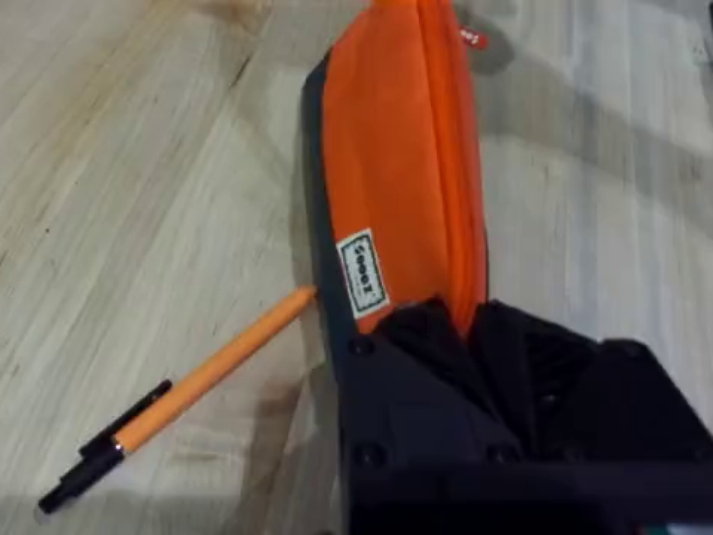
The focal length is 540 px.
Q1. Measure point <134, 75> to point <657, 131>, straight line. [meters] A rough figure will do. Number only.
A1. 0.38

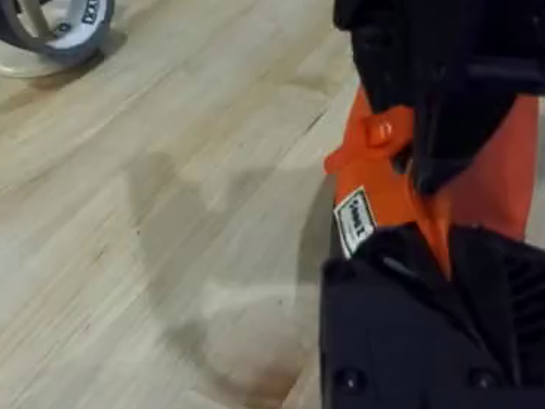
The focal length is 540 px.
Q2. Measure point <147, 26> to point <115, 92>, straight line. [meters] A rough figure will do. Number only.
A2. 0.10

